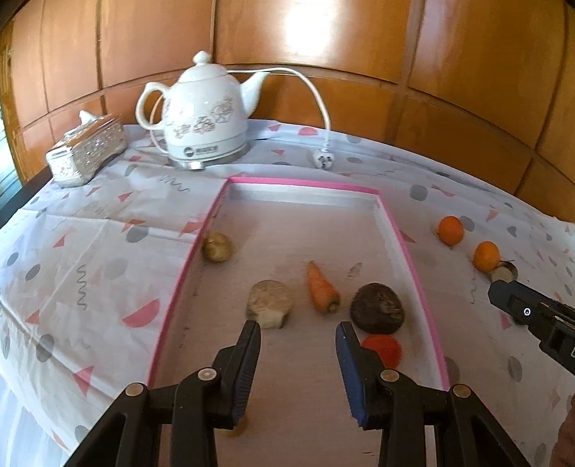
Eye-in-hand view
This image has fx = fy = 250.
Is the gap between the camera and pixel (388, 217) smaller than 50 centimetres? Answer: Yes.
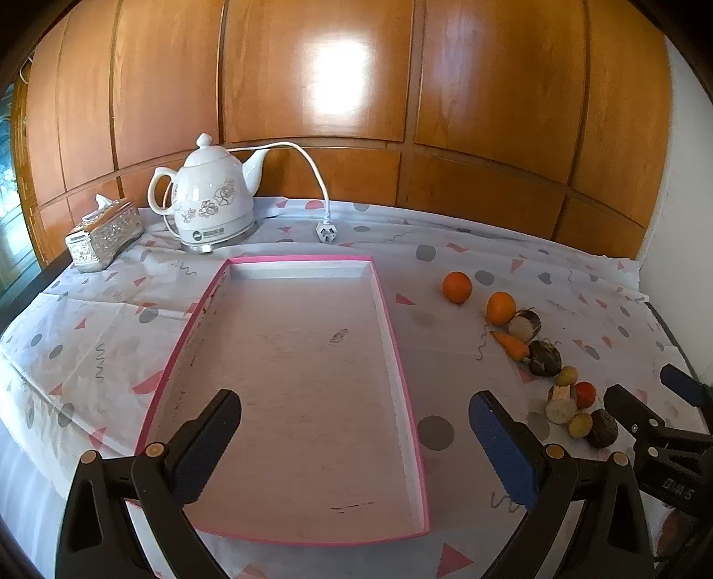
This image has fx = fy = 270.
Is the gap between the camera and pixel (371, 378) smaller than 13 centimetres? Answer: No.
